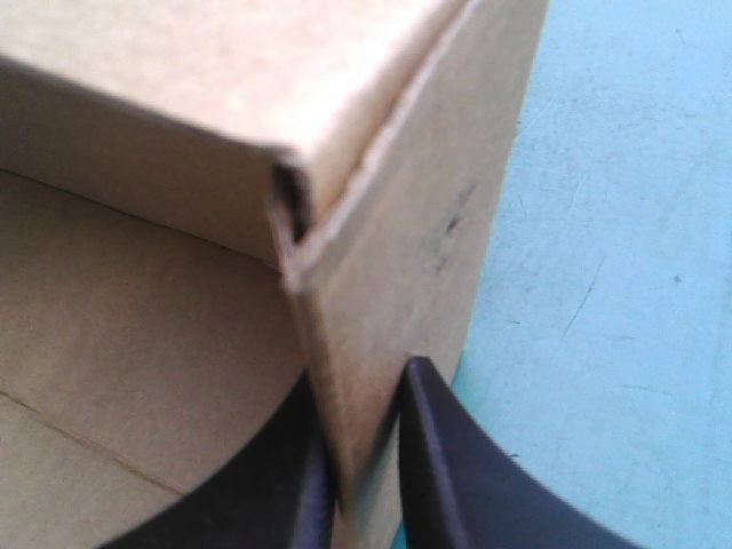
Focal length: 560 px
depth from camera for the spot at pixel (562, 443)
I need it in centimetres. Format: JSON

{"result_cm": 21.9}

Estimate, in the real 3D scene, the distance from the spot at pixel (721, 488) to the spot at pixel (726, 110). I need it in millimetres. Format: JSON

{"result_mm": 196}

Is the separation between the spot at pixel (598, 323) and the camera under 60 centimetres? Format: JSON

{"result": true}

